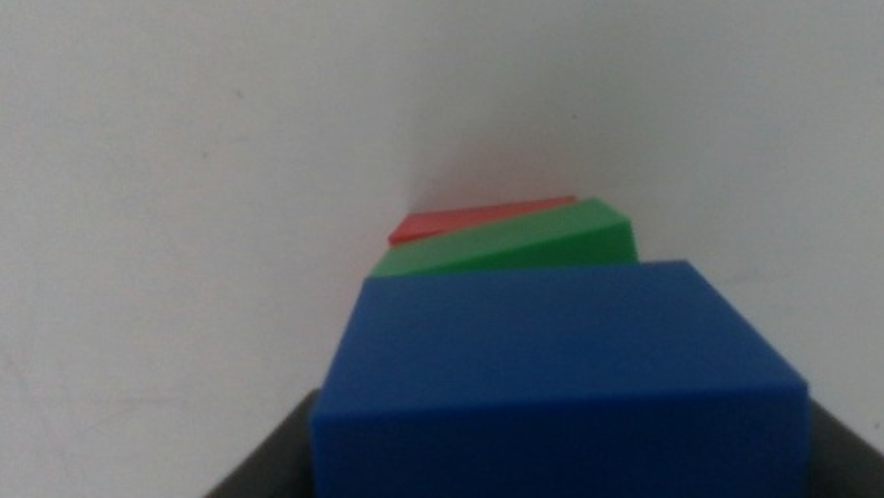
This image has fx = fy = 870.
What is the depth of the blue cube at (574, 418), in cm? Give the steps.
Physical span: about 5.8 cm
Edge pixels: (312, 418), (808, 418)
Span in pixels = 808 - 312 = 496 px
Depth = focal length * physical span / span in pixels = 870 * 5.8 / 496 = 10.2 cm
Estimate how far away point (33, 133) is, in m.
0.248
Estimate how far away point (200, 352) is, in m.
0.258
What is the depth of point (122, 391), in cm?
25.7
